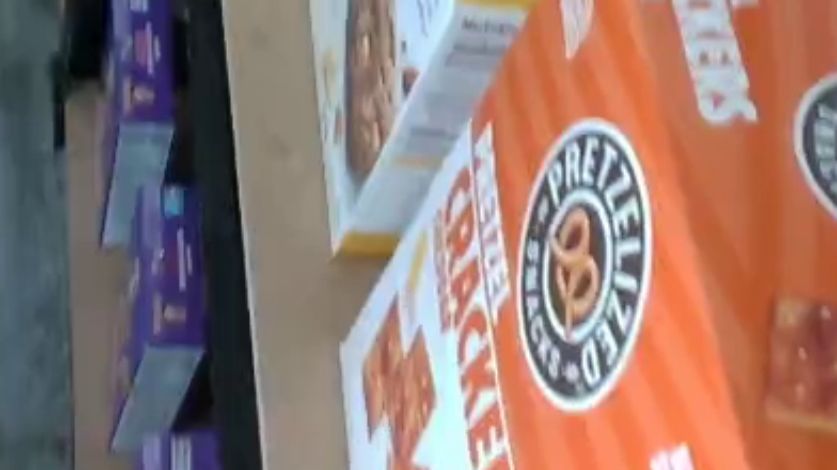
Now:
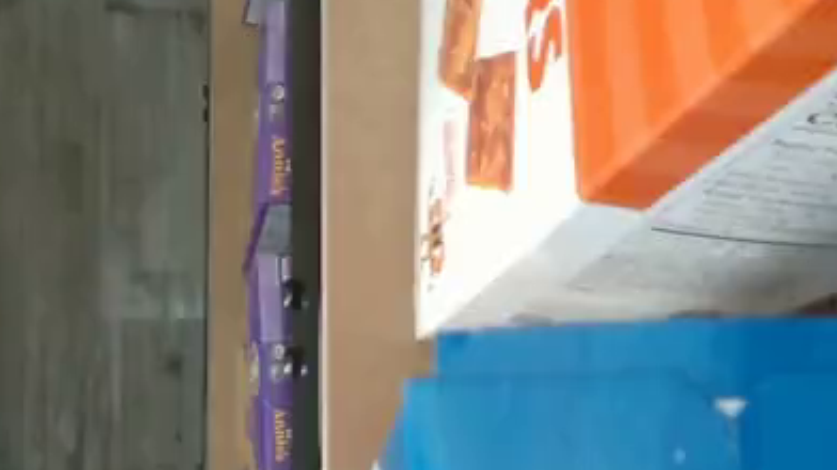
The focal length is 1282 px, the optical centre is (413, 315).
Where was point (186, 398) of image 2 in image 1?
out of view
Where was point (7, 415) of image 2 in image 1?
out of view
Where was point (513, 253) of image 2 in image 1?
out of view
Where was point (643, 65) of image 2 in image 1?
out of view
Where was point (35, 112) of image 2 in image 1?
out of view
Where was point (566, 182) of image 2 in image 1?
out of view
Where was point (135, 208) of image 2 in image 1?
out of view
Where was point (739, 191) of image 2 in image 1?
out of view
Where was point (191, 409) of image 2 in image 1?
out of view
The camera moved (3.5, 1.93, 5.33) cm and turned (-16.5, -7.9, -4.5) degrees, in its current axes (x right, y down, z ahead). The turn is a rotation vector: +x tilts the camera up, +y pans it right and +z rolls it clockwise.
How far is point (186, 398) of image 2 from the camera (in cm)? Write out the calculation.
Match in image 1: out of view, so can't triangulate
Depth by eye: about 103.2 cm
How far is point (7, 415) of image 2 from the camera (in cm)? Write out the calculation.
Match in image 1: out of view, so can't triangulate
Depth by eye: about 100.2 cm
